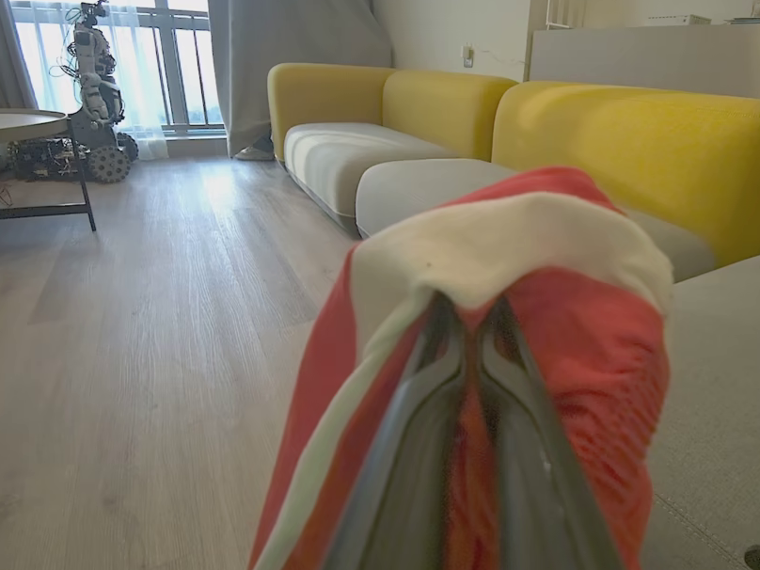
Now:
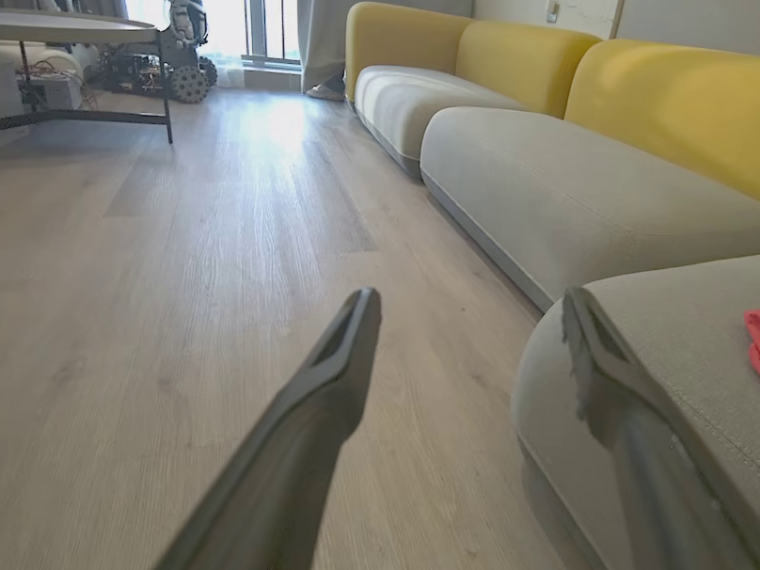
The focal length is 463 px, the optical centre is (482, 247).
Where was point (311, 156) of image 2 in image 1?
[245, 225]
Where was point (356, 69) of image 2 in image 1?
[283, 130]
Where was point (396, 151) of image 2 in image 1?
[331, 210]
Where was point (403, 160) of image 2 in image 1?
[339, 218]
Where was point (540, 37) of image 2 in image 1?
[459, 83]
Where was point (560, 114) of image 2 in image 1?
[486, 157]
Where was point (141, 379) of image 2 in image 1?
[85, 502]
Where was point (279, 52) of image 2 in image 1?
[202, 118]
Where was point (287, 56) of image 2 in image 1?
[210, 122]
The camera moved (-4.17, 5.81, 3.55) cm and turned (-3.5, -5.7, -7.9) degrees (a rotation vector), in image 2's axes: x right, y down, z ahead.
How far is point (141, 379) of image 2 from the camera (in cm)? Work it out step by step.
Same point in image 1: (85, 502)
Lens distortion: too large to triangulate
Depth by eye ≈ 77.8 cm
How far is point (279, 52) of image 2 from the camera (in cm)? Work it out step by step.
Same point in image 1: (202, 118)
Lens distortion: small
Corrected for the turn = (202, 118) rotated by (3.5, 5.7, 7.9) degrees = (278, 61)
Shift in y = 61 - 52 = 9 px, too small to triangulate
Depth by eye ≈ 348.6 cm
